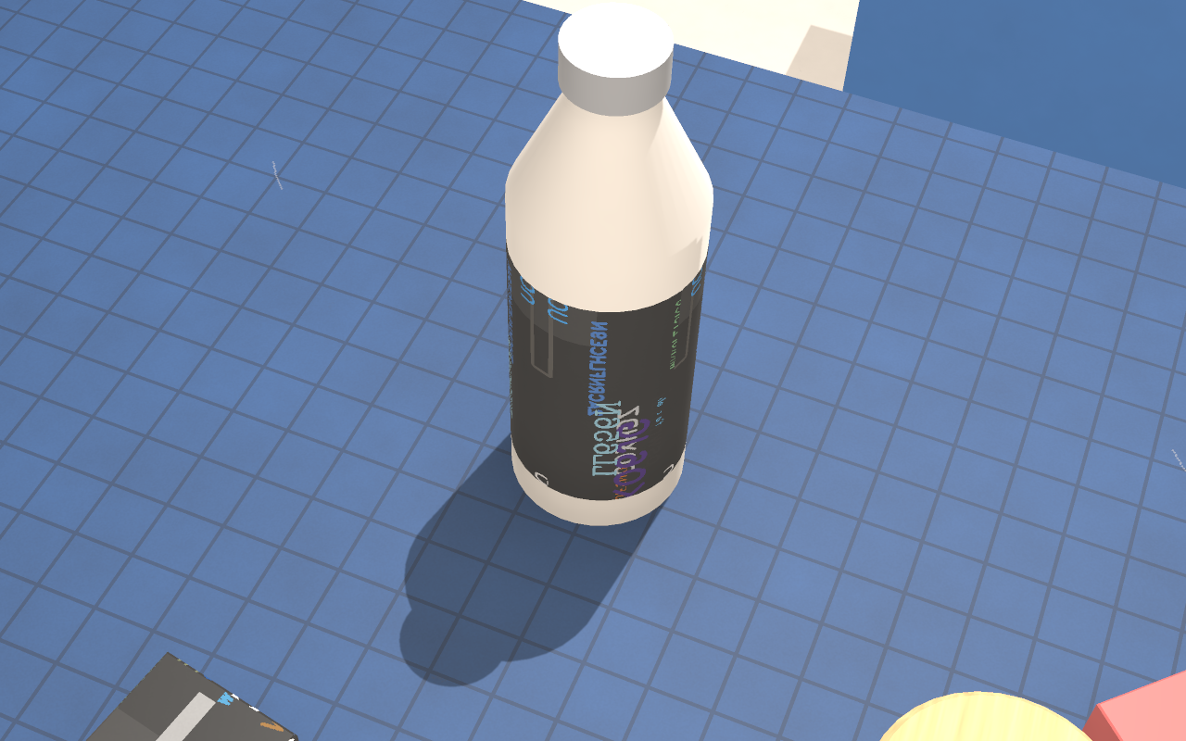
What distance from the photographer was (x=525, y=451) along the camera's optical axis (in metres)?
0.536

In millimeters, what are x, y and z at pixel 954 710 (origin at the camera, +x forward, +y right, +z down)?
(399, 88, 83)

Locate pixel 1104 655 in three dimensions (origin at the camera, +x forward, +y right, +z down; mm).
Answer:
(522, 163, 91)

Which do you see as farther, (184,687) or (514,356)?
(514,356)

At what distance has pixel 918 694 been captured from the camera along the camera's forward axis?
0.512 m

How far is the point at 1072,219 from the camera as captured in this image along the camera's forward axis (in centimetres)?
64.3

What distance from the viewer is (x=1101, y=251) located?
63.3 cm

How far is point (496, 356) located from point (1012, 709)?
0.253 metres

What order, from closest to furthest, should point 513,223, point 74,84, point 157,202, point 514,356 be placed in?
point 513,223, point 514,356, point 157,202, point 74,84

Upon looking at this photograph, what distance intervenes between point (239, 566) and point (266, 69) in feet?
0.803

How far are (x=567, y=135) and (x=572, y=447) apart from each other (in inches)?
4.61

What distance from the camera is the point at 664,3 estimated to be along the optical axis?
2.178 metres

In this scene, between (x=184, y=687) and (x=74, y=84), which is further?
(x=74, y=84)

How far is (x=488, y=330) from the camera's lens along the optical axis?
601 millimetres

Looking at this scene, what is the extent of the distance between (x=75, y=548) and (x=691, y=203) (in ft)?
0.781

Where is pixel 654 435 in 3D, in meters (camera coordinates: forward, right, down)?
(0.517, 0.019, 0.021)

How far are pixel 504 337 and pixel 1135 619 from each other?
0.237m

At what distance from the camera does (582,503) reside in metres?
0.539

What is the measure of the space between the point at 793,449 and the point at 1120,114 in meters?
0.790

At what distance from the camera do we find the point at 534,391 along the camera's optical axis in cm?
50.6

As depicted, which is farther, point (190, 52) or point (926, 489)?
point (190, 52)

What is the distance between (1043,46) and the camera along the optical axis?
1234mm

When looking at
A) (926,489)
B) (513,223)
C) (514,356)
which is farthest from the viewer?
(926,489)
